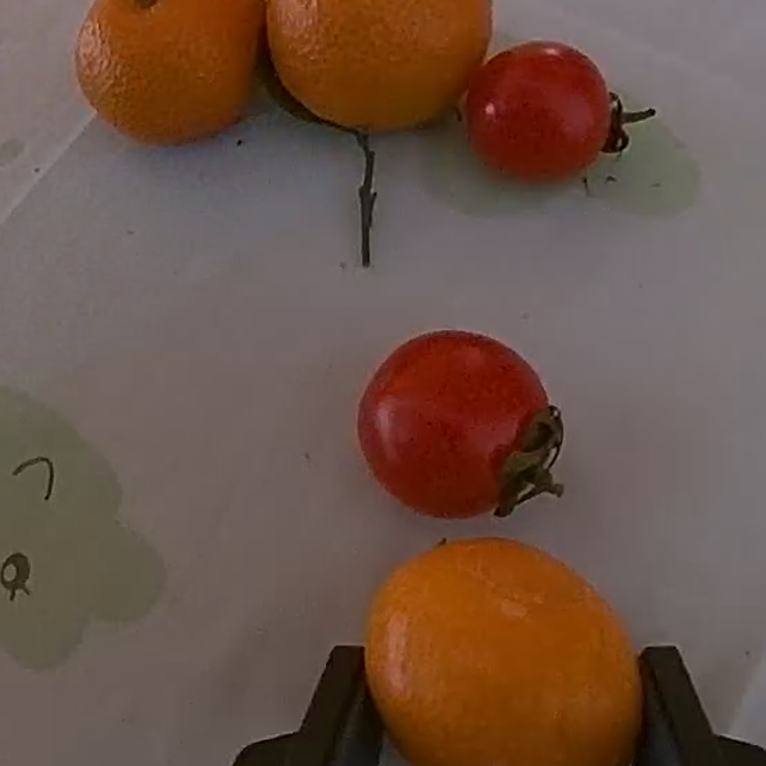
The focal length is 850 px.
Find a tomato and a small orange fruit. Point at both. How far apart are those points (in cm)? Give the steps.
Tomato: pixel (454, 416), depth ≈ 11.6 cm
Small orange fruit: pixel (378, 28), depth ≈ 13.0 cm
Offset across the image ≈ 6.7 cm
Depth offset = 13.0 − 11.6 = 1.4 cm
Straight-line distance = √(offset across the image² + depth offset²) = √(6.7² + 1.4²) = 6.8 cm
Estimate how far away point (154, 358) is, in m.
0.142
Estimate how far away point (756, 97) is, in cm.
15.8
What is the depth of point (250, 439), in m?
0.136
